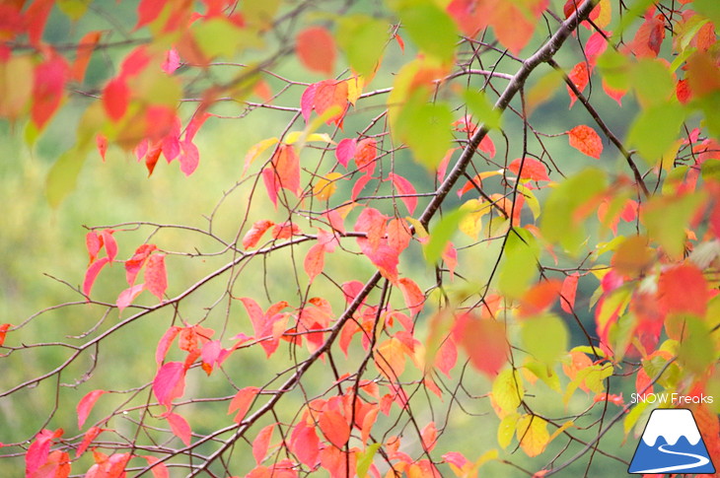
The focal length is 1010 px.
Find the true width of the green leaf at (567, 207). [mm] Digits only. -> 40
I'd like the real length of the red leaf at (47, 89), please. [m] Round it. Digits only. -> 0.06
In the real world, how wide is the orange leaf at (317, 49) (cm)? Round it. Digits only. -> 4
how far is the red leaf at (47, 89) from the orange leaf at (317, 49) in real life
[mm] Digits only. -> 226
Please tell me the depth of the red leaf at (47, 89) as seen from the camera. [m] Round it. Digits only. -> 0.83
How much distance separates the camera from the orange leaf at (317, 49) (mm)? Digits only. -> 810
